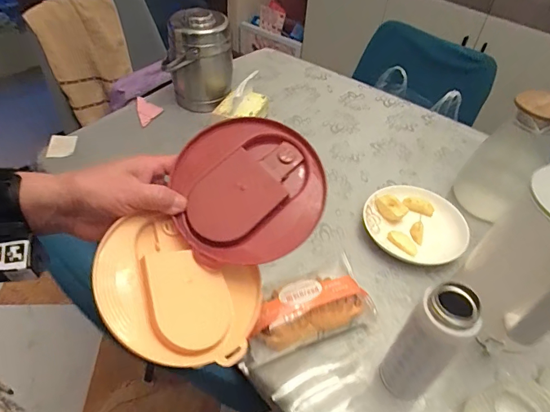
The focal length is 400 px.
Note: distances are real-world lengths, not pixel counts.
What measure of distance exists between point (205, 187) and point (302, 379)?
32.8 centimetres

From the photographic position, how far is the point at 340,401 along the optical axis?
54.8cm

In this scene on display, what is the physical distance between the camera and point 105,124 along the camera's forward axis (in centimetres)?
93.3

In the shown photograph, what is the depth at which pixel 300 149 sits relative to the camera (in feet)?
1.343

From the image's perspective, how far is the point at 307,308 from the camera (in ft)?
1.828

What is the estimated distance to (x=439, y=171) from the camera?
35.36 inches

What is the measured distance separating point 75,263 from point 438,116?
914mm

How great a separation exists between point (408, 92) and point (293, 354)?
0.960 metres

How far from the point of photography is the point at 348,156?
0.916m

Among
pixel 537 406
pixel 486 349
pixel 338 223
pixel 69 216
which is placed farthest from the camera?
pixel 338 223

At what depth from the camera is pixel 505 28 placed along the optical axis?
152.7 centimetres

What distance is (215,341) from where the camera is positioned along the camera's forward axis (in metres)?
0.343

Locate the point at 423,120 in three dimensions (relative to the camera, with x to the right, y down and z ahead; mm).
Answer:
(379, -218, 1031)

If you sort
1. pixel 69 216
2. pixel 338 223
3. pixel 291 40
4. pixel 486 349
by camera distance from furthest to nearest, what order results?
1. pixel 291 40
2. pixel 338 223
3. pixel 486 349
4. pixel 69 216

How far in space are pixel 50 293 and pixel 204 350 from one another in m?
1.378

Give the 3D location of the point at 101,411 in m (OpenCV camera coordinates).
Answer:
(-0.518, 0.612, 1.205)

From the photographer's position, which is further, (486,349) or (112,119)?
(112,119)

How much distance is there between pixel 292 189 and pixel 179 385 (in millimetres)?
1090

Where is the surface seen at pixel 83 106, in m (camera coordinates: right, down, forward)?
(-0.594, -0.310, 1.252)

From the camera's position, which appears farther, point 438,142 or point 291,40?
point 291,40

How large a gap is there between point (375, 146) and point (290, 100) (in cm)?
26.4

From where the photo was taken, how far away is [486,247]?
58.7cm

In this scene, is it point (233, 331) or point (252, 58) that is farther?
point (252, 58)
